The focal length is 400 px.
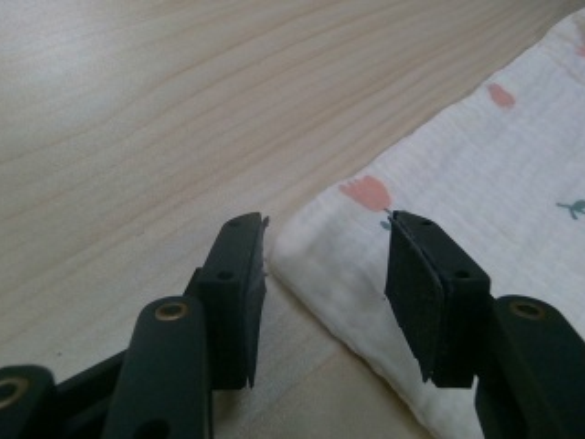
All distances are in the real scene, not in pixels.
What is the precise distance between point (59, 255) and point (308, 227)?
0.230 feet

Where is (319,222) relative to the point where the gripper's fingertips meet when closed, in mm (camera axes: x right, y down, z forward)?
(0, -7, 13)

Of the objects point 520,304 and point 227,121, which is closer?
point 520,304

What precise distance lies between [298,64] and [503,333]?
5.38 inches

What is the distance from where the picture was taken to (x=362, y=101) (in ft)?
0.540

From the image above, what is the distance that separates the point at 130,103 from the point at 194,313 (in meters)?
0.096

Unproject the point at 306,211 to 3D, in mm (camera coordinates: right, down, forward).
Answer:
(4, -3, 128)

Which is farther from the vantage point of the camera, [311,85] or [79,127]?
[311,85]

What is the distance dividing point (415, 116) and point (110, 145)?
11.9 centimetres

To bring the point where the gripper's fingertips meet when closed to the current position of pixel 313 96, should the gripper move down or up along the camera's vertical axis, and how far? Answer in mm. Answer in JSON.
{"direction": "up", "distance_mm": 57}

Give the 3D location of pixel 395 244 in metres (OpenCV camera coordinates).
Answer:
(0.024, 0.006, 0.093)

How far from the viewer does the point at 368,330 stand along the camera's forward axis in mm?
110

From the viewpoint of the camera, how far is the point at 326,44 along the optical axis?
7.05 inches

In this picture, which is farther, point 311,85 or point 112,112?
point 311,85

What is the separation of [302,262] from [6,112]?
0.103 metres

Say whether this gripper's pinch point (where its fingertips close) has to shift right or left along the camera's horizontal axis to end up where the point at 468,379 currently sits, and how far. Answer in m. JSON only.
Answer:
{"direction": "right", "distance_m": 0.024}

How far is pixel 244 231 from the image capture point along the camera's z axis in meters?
0.089

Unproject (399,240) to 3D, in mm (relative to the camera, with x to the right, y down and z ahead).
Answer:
(24, 5, 91)

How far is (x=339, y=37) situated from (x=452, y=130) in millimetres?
68

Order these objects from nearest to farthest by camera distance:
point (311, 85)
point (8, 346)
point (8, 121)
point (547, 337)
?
point (547, 337) → point (8, 346) → point (8, 121) → point (311, 85)

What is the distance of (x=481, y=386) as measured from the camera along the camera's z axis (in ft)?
0.232

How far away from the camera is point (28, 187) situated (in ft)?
0.365

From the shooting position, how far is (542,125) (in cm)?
18.6

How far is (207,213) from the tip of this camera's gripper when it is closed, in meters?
0.036

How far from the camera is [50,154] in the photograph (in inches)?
4.65

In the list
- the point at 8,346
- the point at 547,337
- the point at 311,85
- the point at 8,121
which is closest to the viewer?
the point at 547,337

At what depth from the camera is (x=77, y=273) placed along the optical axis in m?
0.102
